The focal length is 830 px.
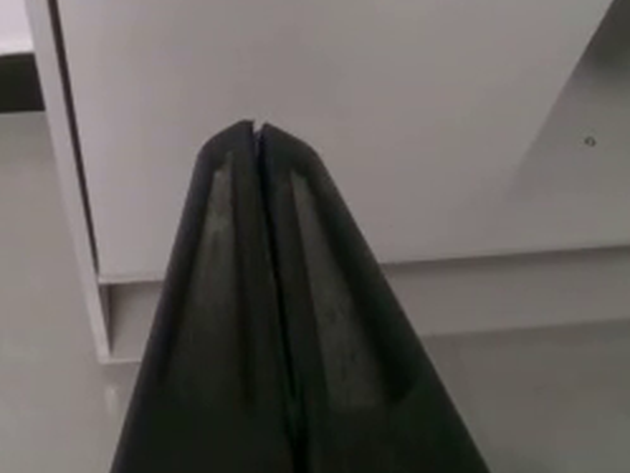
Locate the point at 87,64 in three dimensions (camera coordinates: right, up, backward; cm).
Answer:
(-8.6, 6.4, -29.9)

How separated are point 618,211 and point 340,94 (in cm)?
22.4

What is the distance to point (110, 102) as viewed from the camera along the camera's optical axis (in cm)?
31.9

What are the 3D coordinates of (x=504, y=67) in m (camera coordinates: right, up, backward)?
(0.075, 0.070, -0.351)

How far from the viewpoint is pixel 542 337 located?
59.8 cm

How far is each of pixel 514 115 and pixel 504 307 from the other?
23.8 cm

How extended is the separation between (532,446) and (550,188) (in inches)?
6.70

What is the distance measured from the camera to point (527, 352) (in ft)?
1.935

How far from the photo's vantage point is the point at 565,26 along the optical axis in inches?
13.28

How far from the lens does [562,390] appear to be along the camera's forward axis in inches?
22.80

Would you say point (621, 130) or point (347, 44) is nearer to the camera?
point (347, 44)

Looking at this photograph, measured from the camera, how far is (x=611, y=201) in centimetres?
49.8

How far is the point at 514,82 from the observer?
1.181ft

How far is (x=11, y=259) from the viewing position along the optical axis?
55.8 cm

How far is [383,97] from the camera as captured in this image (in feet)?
1.152

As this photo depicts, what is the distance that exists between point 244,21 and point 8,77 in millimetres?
343

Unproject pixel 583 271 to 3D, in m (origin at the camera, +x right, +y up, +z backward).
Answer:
(0.180, -0.023, -0.607)

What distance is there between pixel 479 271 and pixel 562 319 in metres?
0.064

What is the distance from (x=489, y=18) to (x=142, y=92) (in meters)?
0.136

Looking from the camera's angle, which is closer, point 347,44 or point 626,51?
point 347,44
